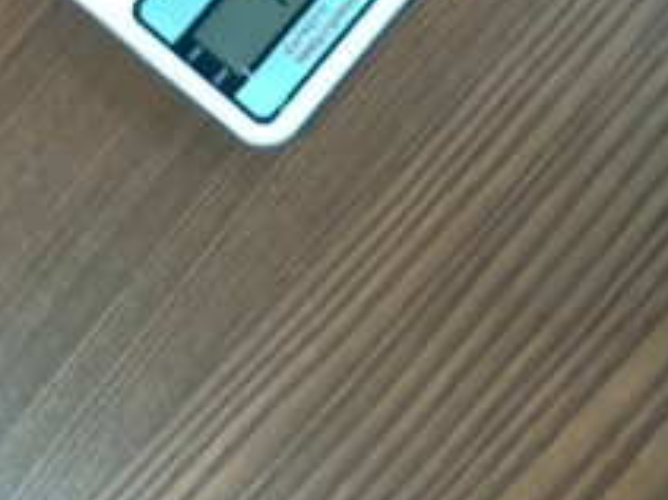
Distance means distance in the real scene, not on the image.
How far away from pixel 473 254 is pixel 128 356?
11.6 centimetres

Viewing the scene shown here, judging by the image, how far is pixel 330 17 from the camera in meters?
0.32

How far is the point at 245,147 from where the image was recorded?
33.4cm

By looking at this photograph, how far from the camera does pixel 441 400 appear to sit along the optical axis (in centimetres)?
32.9

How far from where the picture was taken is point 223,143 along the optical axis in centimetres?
33.4

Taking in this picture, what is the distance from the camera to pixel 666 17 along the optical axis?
1.117ft

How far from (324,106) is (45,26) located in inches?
3.72

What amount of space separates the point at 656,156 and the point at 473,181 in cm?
6.1

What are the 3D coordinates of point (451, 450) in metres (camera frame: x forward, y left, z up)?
(0.328, -0.037, -0.064)

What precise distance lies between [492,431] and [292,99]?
0.12 m

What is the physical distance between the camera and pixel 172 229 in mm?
332

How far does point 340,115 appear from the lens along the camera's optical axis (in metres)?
0.34

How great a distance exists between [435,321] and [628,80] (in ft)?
0.33

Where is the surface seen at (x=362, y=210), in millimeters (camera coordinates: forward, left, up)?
(334, -9, 13)

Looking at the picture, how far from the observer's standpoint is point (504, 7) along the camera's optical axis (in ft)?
1.11

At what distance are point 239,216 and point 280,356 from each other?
0.153ft

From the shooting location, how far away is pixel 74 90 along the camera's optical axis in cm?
33.5

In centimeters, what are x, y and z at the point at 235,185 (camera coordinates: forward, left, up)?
(33.3, 3.2, 2.1)
